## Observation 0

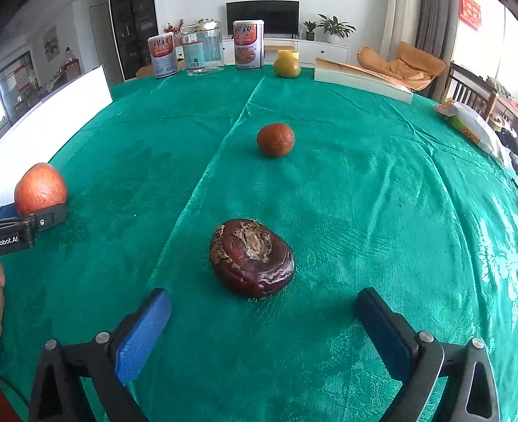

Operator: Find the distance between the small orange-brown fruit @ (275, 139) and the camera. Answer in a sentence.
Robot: The distance from the camera to the small orange-brown fruit @ (275, 139) is 17.9 centimeters.
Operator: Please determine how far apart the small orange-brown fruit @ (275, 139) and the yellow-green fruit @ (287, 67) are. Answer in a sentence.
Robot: The direct distance between the small orange-brown fruit @ (275, 139) and the yellow-green fruit @ (287, 67) works out to 28.3 centimeters.
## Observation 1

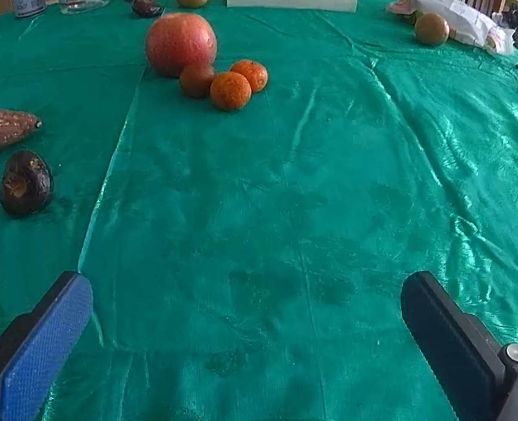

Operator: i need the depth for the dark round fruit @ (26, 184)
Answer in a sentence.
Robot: The camera is separated from the dark round fruit @ (26, 184) by 19.9 centimeters.
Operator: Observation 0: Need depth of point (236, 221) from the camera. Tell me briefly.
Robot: The depth of point (236, 221) is 11.5 centimeters.
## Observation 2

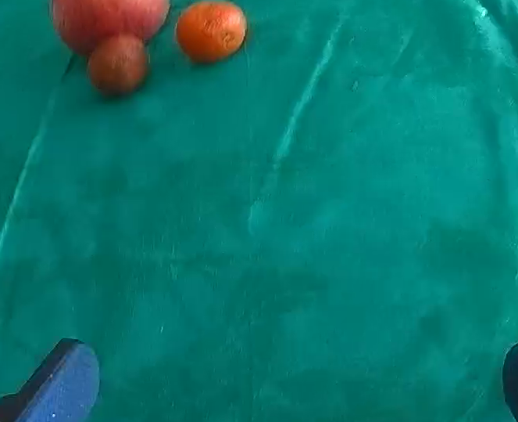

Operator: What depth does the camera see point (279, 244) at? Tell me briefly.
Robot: The camera sees point (279, 244) at a depth of 16.3 centimeters.
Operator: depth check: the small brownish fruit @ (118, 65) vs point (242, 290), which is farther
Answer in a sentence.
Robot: Between the small brownish fruit @ (118, 65) and point (242, 290), the object deeper in the scene is the small brownish fruit @ (118, 65).
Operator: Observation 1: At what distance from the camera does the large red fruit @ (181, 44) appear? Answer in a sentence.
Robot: The distance from the camera to the large red fruit @ (181, 44) is 30.3 centimeters.
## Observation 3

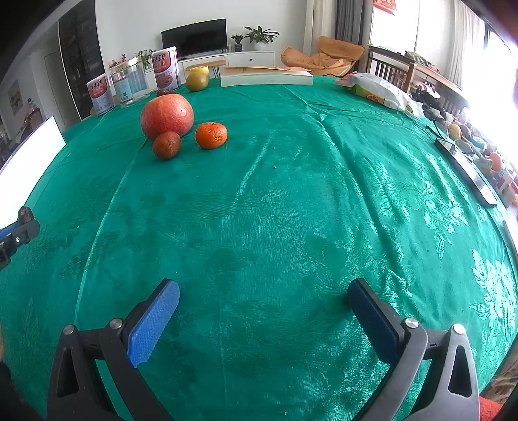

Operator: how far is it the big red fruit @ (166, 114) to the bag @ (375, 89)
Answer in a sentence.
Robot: From the big red fruit @ (166, 114) to the bag @ (375, 89) it is 41.5 centimeters.
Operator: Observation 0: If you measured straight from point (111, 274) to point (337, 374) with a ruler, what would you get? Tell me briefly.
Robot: As the crow flies, point (111, 274) to point (337, 374) is 15.2 centimeters.
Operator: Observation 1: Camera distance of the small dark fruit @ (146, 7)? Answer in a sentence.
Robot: The small dark fruit @ (146, 7) lies at roughly 45.1 centimeters from the camera.
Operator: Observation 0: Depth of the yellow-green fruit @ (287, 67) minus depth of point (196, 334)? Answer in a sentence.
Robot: The depth of the yellow-green fruit @ (287, 67) exceeds that of point (196, 334) by 25.6 centimeters.
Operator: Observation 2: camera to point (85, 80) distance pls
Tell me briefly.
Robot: Point (85, 80) sits 26.8 centimeters from the camera.
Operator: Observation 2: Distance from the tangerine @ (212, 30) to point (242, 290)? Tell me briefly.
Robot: The distance from point (242, 290) to the tangerine @ (212, 30) is 13.4 centimeters.
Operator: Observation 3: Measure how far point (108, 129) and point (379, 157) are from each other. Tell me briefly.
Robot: distance from point (108, 129) to point (379, 157) is roughly 48.0 centimeters
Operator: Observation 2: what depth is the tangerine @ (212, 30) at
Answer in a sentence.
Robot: The range from the camera to the tangerine @ (212, 30) is 22.5 centimeters.
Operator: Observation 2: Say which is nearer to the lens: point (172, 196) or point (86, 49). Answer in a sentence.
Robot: Between point (172, 196) and point (86, 49), the lens is nearest to point (172, 196).
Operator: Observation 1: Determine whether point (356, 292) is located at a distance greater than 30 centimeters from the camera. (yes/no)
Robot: No
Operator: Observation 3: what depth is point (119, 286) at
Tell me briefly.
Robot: The distance from the camera to point (119, 286) is 11.2 centimeters.
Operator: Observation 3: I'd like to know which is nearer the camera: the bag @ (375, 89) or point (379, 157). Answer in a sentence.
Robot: Weighing the bag @ (375, 89) against point (379, 157) for camera distance, the nearer is point (379, 157).
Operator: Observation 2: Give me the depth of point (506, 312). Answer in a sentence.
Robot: Judging by eye, point (506, 312) is 12.6 centimeters from the camera.
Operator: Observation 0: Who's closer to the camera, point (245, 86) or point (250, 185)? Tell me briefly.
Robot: Depth-wise, of point (245, 86) and point (250, 185), the nearer is point (250, 185).
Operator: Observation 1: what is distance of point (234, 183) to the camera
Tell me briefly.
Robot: The camera sees point (234, 183) at a depth of 24.2 centimeters.
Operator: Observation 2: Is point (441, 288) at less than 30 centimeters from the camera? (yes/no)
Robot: Yes
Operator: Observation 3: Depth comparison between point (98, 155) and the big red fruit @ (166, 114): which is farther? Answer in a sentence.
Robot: Of point (98, 155) and the big red fruit @ (166, 114), the one with the larger depth is point (98, 155).
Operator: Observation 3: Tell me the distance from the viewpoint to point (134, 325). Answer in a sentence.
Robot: Judging by eye, point (134, 325) is 6.3 centimeters from the camera.
